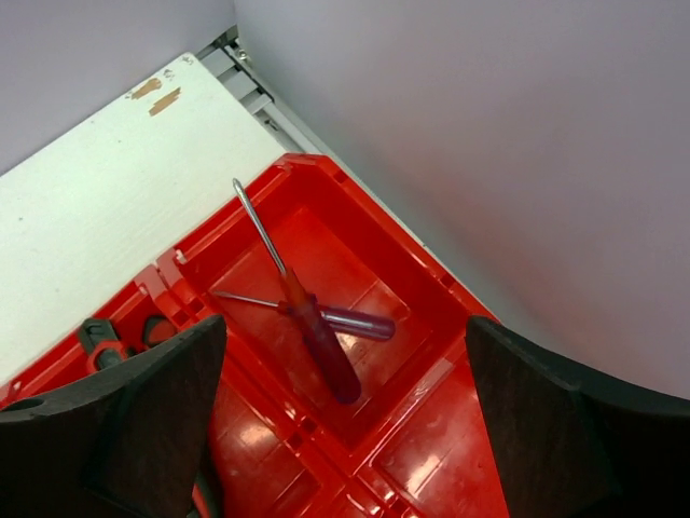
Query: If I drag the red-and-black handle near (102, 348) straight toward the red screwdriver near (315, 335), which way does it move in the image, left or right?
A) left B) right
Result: B) right
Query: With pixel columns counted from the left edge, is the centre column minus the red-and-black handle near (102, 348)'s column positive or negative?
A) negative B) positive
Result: B) positive
